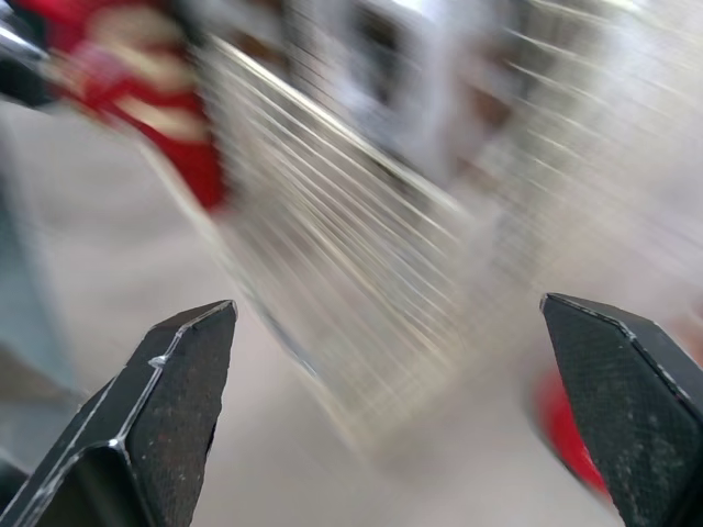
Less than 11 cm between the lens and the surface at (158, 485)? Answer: yes
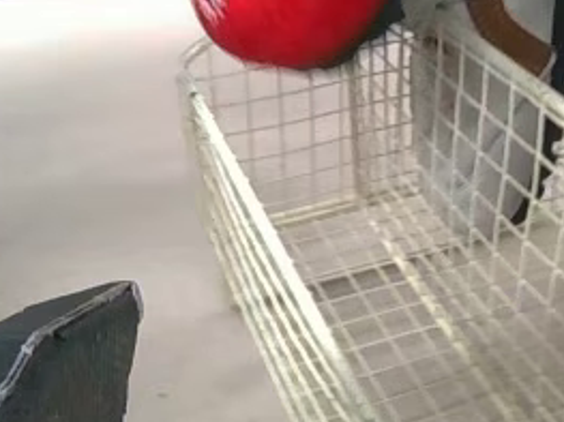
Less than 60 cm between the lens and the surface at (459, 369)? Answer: yes
